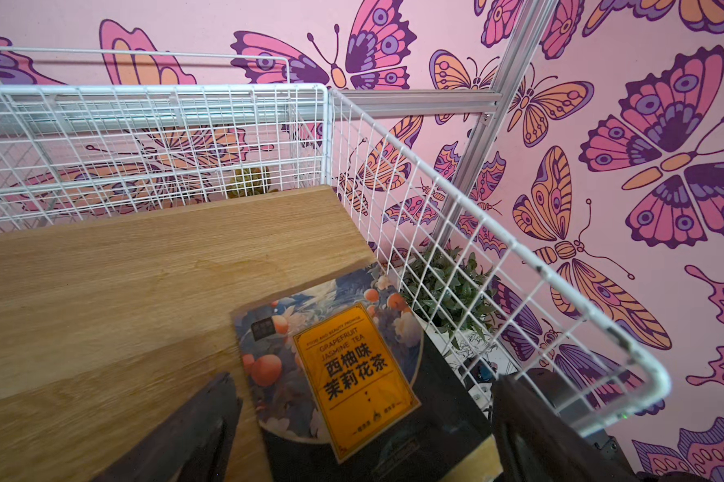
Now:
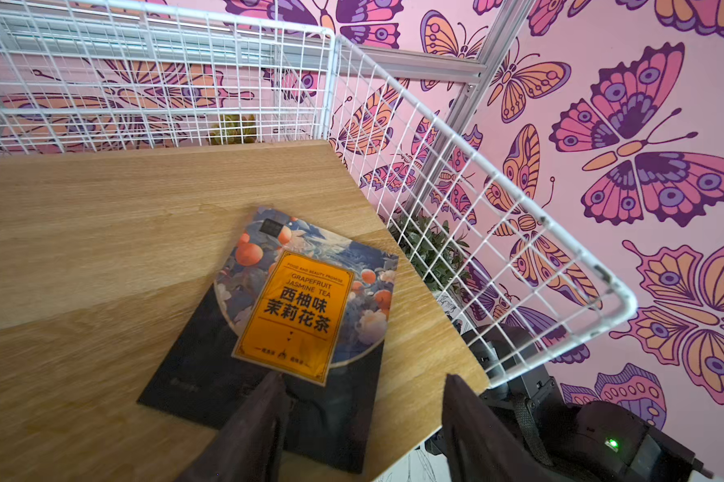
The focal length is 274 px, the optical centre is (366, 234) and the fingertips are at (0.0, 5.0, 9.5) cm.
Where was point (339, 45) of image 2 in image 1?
[332, 98]
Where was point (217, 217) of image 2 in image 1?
[211, 273]
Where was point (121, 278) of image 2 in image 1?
[109, 344]
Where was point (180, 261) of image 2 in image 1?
[169, 322]
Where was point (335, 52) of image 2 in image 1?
[330, 105]
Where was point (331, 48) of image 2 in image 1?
[325, 101]
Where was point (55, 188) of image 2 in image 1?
[68, 255]
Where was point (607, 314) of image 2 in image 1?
[633, 392]
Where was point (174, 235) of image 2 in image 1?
[166, 295]
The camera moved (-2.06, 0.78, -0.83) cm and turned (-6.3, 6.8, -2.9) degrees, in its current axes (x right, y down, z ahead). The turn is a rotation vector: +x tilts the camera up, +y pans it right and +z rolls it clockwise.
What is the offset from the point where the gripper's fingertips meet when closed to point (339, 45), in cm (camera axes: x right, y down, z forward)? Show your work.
Match in image 1: (332, 98)
Lens distortion: small
Corrected for the turn = (332, 98) rotated by (6.3, -6.8, 2.9) degrees = (303, 52)
Parallax in x = 303 - 339 = -36 px
Pixels from centre = 303 - 366 = -63 px
Depth = (focal length * move right - pixels from centre * move ahead) / parallax = (274 * (-2.06) - (-63) * (-0.83)) / (-36) = (-564.44 - 52.29) / (-36) = -616.73 / (-36) = 17.1 cm
Right of the camera: about -1.7 cm
Down from the camera: about -11.0 cm
From the fingertips = (right, down, depth) - fingertips = (-1.7, -11.0, 17.1) - (0.0, 5.0, 9.5) = (-1.7, -16.0, 7.6) cm
Would closing now pinch that exact spot? no
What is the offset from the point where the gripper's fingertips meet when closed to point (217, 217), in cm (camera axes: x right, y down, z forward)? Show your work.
Match in image 1: (211, 273)
Lens distortion: small
Corrected for the turn = (211, 273) rotated by (6.3, -6.8, 2.9) degrees = (165, 235)
Parallax in x = 165 - 217 = -52 px
Pixels from centre = 165 - 366 = -201 px
Depth = (focal length * move right - pixels from centre * move ahead) / parallax = (274 * (-2.06) - (-201) * (-0.83)) / (-52) = (-564.44 - 166.83) / (-52) = -731.27 / (-52) = 14.1 cm
Right of the camera = (x - centre x) * depth / focal length = (217 - 366) * 14.1 / 274 = -7.7 cm
Down from the camera = (y - centre y) * depth / focal length = (217 - 234) * 14.1 / 274 = -0.9 cm
From the fingertips = (right, down, depth) - fingertips = (-7.7, -0.9, 14.1) - (0.0, 5.0, 9.5) = (-7.7, -5.9, 4.6) cm
Would closing now pinch that exact spot? no
